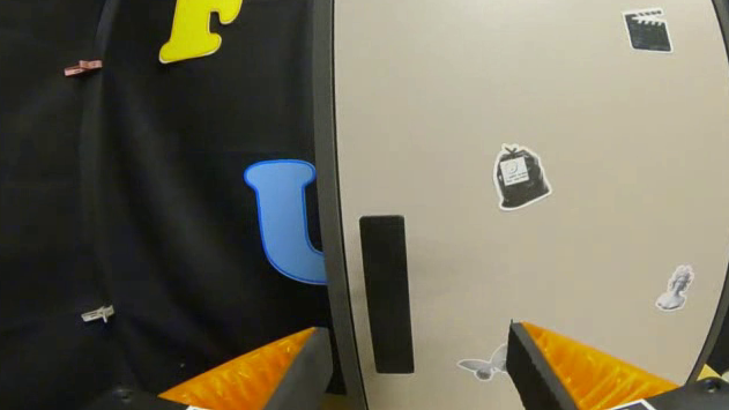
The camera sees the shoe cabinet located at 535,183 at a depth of 25 cm.
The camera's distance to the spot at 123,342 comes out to 83 cm.
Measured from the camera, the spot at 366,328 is 29 cm away.
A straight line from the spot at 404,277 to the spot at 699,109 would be 29 cm long.
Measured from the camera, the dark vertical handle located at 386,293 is 28 cm away.
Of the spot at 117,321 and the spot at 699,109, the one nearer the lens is the spot at 699,109.
